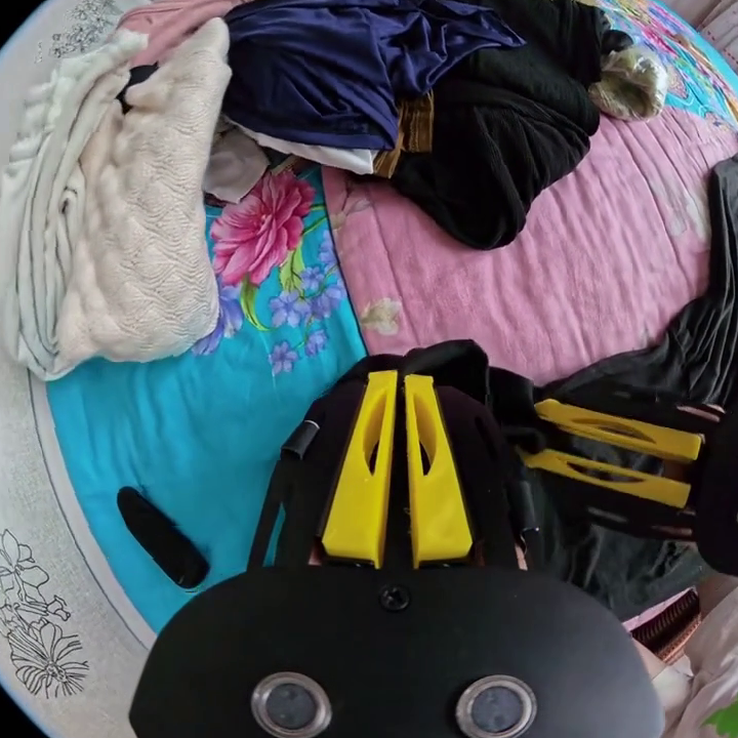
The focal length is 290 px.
Next, the distance between the spot at column 604, row 326 and the spot at column 509, row 312. Report lengths in inches. Round it. Tell me briefly. It comes to 5 inches.
Tell me the distance from the camera to the spot at column 401, row 248. Report lengths in inches. Round it. Tell me briefly. Close to 11 inches.
Let me know the depth of the spot at column 283, row 268. Report lengths in inches. Round it. Tell me briefly. Maybe 12 inches.
the depth at the spot at column 604, row 326, in inches? Round it. Tell me briefly. The spot at column 604, row 326 sits about 10 inches away.
I'd like the distance from the camera to the spot at column 484, row 146. Report lengths in inches. Round it. Tell me briefly. That's 8 inches.
Checking: how far is the spot at column 509, row 312 from my camera right now, in inches? Round it. Tell me briefly. 10 inches from the camera.
